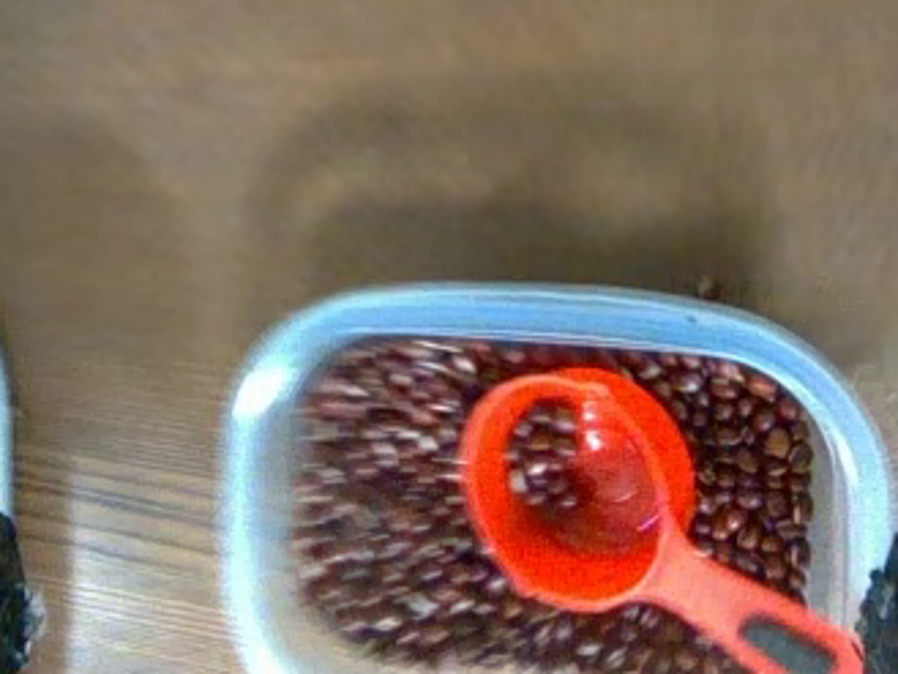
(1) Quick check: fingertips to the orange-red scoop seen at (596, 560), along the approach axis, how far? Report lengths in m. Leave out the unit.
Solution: 0.101
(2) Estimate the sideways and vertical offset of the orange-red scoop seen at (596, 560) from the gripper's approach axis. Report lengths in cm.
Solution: 3.5 right; 9.8 down
